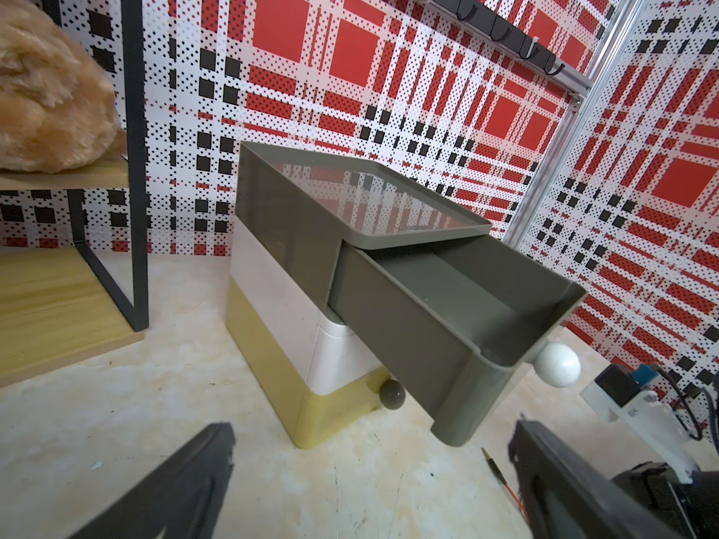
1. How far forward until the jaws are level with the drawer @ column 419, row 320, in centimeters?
about 7.8 cm
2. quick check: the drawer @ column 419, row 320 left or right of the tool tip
right
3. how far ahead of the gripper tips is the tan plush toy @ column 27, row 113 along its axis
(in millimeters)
about 129 mm
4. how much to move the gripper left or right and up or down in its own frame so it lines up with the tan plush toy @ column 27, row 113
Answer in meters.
left 0.197 m; up 0.083 m
